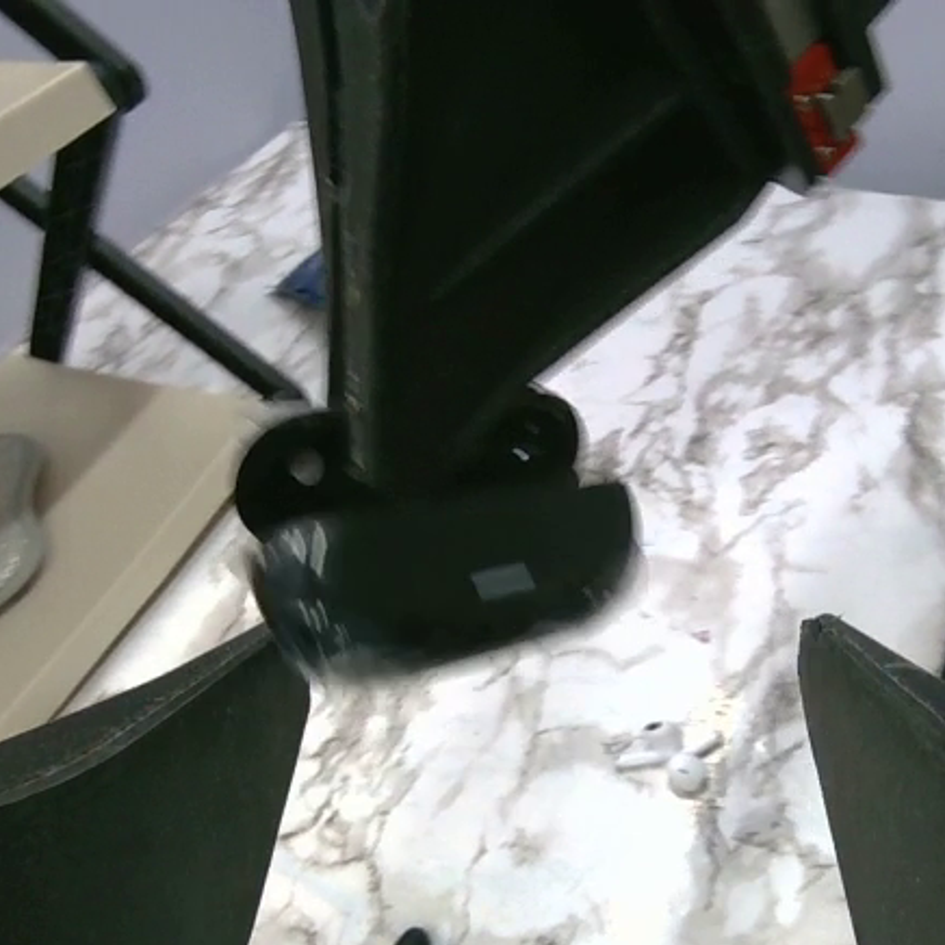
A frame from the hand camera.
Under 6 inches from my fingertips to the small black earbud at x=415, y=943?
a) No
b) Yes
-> a) No
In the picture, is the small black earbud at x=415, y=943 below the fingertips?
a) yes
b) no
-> a) yes
